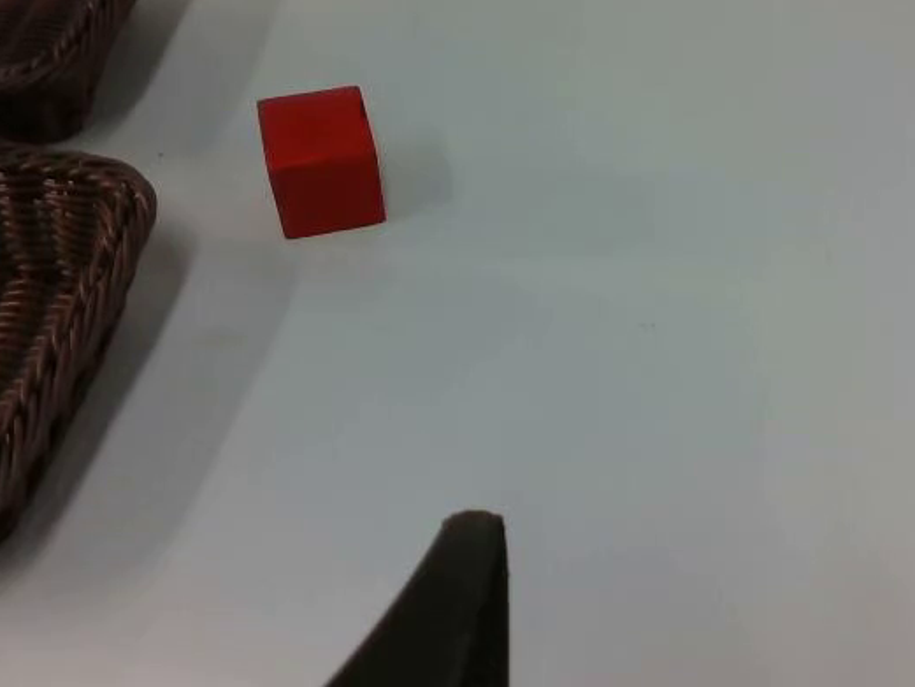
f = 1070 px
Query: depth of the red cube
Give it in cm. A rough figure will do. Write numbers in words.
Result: forty-nine centimetres
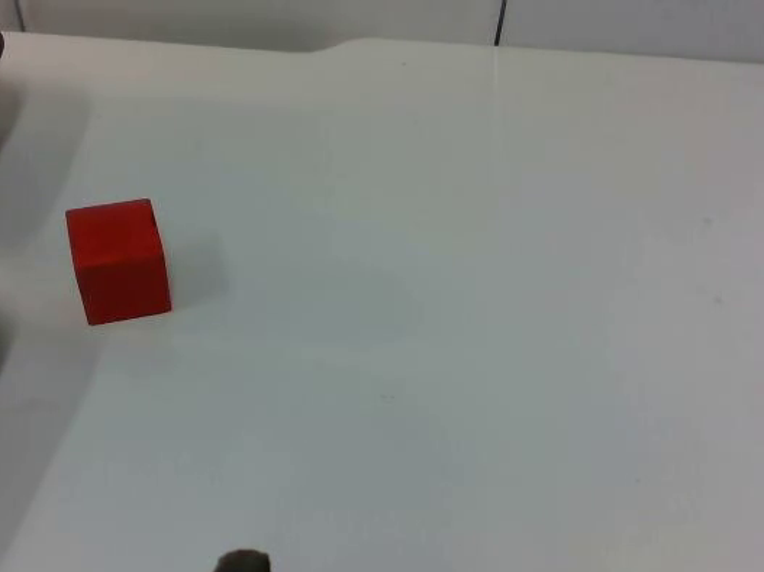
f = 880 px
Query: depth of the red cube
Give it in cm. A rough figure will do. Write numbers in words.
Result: forty-nine centimetres
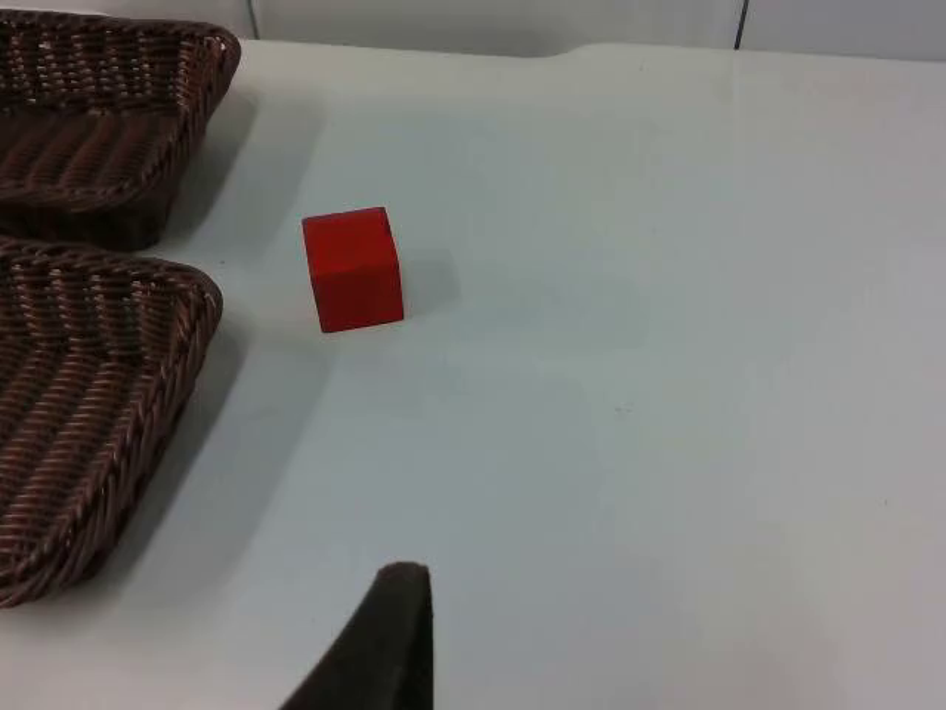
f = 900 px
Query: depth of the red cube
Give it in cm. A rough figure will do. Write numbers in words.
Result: fifty centimetres
